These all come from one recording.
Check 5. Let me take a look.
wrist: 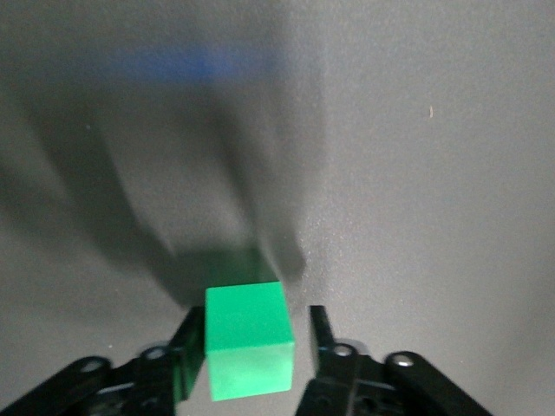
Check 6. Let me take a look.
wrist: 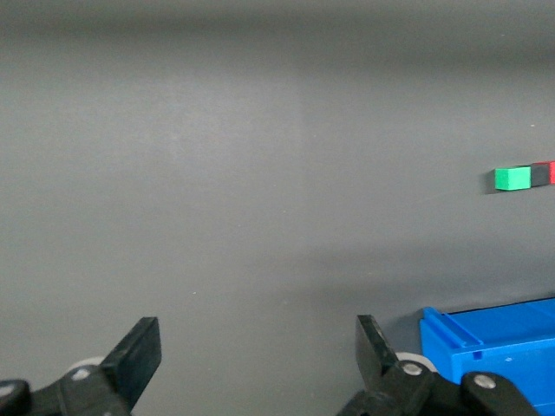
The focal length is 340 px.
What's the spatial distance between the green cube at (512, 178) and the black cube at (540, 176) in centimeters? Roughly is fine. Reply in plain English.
Roughly 5cm.

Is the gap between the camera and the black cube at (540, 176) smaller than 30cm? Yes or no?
No.

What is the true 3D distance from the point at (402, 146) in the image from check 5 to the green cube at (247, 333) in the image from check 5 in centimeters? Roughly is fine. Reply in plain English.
Roughly 10cm.

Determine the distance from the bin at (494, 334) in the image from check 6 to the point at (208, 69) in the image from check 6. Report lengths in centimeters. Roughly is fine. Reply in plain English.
My estimate is 60cm.

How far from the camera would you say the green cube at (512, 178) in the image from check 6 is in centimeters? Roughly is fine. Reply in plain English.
Somewhere near 56cm.

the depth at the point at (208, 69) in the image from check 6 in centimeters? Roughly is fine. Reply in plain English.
Its depth is about 55cm.

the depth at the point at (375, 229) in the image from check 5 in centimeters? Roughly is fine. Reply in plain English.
15cm or so.

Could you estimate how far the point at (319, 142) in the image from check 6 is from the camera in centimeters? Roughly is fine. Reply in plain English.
It's roughly 57cm from the lens.

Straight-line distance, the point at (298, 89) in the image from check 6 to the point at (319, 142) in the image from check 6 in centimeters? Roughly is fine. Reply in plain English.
Around 10cm.

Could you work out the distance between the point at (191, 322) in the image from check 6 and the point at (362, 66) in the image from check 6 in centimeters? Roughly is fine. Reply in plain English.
My estimate is 53cm.

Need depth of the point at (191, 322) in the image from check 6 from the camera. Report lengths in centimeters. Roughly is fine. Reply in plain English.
Approximately 59cm.

